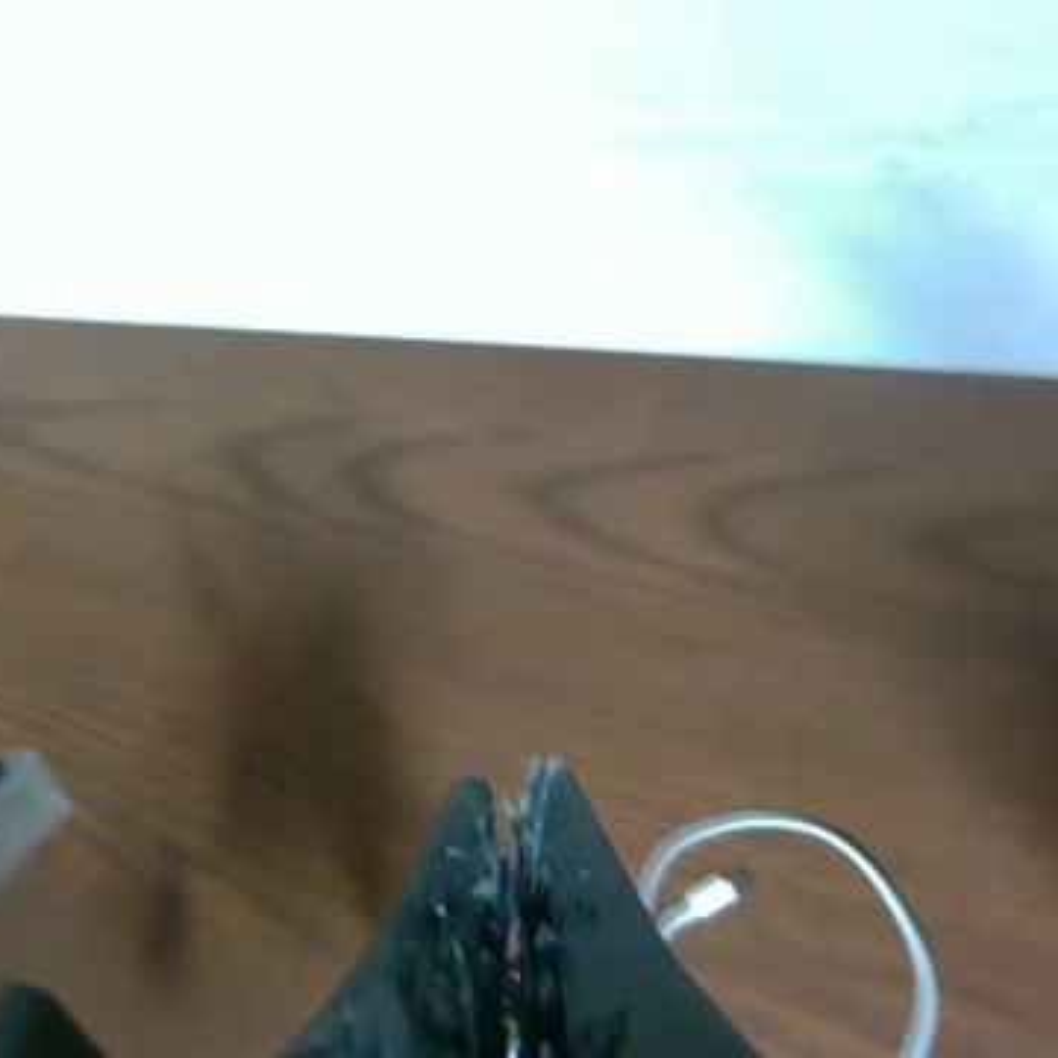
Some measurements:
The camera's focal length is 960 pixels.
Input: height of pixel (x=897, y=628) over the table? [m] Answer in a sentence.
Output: Pixel (x=897, y=628) is 0.000 meters above the table.
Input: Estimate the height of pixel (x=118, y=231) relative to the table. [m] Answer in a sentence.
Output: Measured up from the table, pixel (x=118, y=231) is at 0.081 meters.
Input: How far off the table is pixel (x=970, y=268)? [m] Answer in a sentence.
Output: Relative to the table, the height of pixel (x=970, y=268) is 0.069 meters.
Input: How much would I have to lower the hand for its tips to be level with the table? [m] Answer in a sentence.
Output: The tool tip's height over the table is 0.319 meters.
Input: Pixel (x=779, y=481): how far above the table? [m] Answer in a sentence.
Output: Measured up from the table, pixel (x=779, y=481) is at 0.000 meters.
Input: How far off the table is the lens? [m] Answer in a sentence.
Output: The camera is 0.414 meters above the table.
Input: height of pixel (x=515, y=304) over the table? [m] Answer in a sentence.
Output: Measured up from the table, pixel (x=515, y=304) is at 0.032 meters.
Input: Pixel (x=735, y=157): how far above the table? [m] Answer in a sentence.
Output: Relative to the table, the height of pixel (x=735, y=157) is 0.129 meters.
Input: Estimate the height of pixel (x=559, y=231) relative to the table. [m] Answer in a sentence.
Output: Relative to the table, the height of pixel (x=559, y=231) is 0.086 meters.
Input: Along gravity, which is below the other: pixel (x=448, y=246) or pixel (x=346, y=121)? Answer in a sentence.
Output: The one that's lower is pixel (x=448, y=246).
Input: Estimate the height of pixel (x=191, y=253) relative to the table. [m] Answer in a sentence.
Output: Pixel (x=191, y=253) is 0.063 meters above the table.
